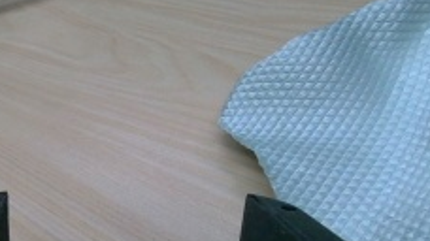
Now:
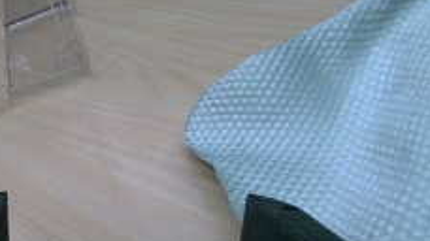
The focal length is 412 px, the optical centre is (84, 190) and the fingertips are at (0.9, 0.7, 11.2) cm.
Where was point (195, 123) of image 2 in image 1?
[232, 108]
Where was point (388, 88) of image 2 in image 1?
out of view
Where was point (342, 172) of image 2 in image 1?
[393, 161]
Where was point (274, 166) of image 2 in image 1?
[318, 154]
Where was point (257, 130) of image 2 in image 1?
[299, 116]
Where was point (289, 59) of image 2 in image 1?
[336, 41]
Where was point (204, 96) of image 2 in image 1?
[243, 80]
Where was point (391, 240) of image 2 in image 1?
out of view
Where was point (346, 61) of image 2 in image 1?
[396, 44]
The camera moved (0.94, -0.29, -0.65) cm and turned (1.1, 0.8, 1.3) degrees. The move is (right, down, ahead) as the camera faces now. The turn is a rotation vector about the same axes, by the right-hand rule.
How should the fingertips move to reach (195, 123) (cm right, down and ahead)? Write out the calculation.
Same point in image 1: (232, 108)
Lens distortion: small
Corrected for the turn = (232, 108) rotated by (-1.1, -0.8, -1.3) degrees = (223, 113)
Shift in x = 223 − 195 = 28 px
Pixels from centre = 223 − 84 = 139 px
Depth = (focal length × move right − pixels from centre × move ahead) / shift = (412 × 0.94 − 139 × (-0.65)) / 28 = (387.28 − (-90.35)) / 28 = 477.63 / 28 = 17.1 cm
Right of the camera = (x − centre x) × depth / focal length = (195 − 84) × 17.1 / 412 = 4.6 cm
Down from the camera = (y − centre y) × depth / focal length = (123 − 190) × 17.1 / 412 = -2.8 cm
Offset = (right, down, depth) − fingertips = (4.6, -2.8, 17.1) − (0.9, 0.7, 11.2) = (3.7, -3.5, 5.9) cm
Between the fingers? no
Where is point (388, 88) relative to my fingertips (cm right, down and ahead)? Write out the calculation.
Same point in image 1: out of view, so can't triangulate
Estimated depth ≈ 14.6 cm
Right of the camera = (x − centre x) × depth / focal length = (388 − 84) × 14.6 / 412 = 10.8 cm
Down from the camera = (y − centre y) × depth / focal length = (88 − 190) × 14.6 / 412 = -3.6 cm
Offset = (right, down, depth) − fingertips = (10.8, -3.6, 14.6) − (0.9, 0.7, 11.2) = (9.9, -4.3, 3.4) cm
Between the fingers? no
